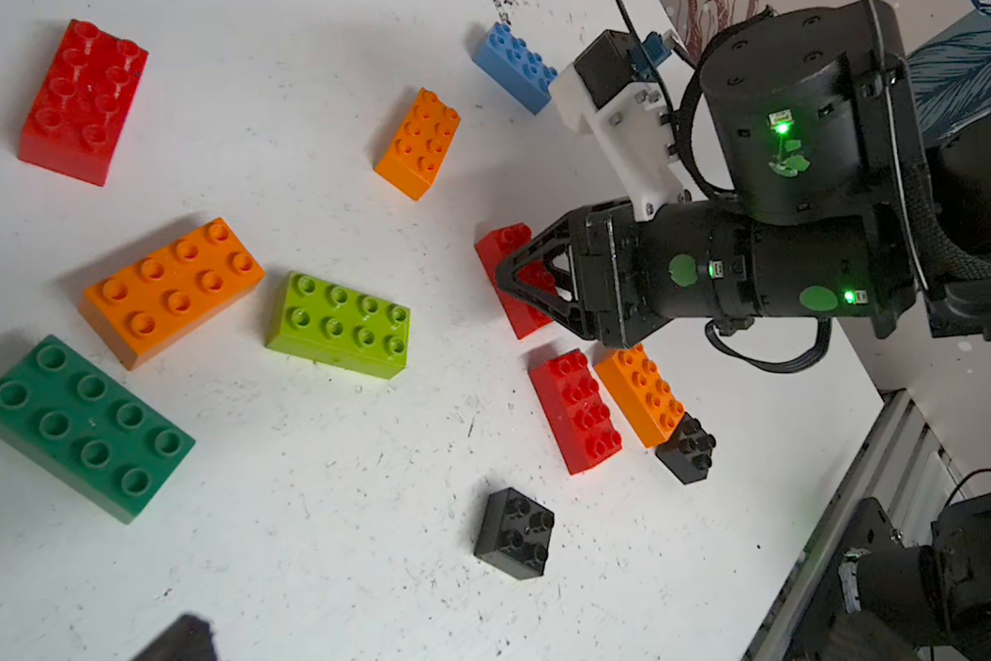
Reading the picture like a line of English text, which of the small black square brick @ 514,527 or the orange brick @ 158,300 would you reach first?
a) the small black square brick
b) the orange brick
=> b) the orange brick
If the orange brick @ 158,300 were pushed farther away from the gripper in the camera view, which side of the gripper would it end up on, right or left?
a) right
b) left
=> b) left
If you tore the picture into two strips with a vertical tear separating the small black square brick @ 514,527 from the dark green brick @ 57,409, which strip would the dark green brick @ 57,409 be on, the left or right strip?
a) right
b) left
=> b) left
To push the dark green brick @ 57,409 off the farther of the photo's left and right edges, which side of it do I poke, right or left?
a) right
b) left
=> b) left
